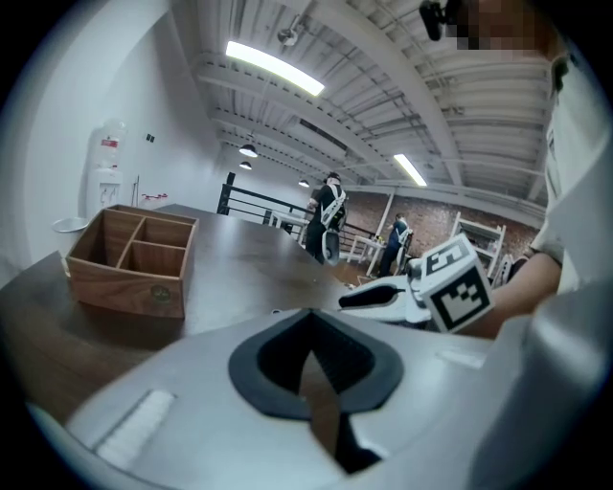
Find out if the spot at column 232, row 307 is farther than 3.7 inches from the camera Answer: Yes.
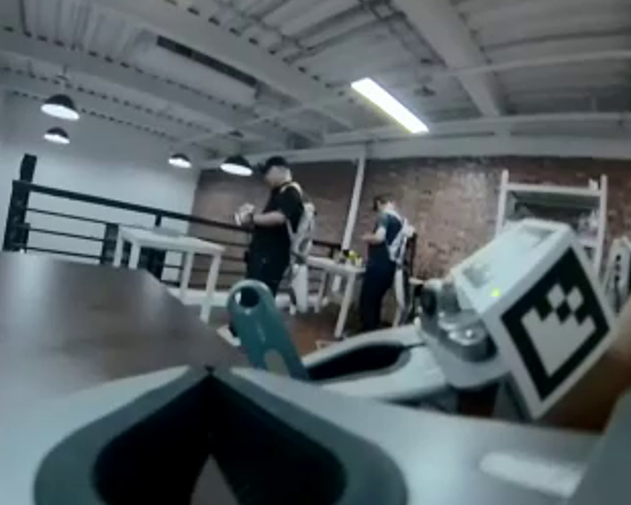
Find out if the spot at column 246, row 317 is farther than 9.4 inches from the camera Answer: No.
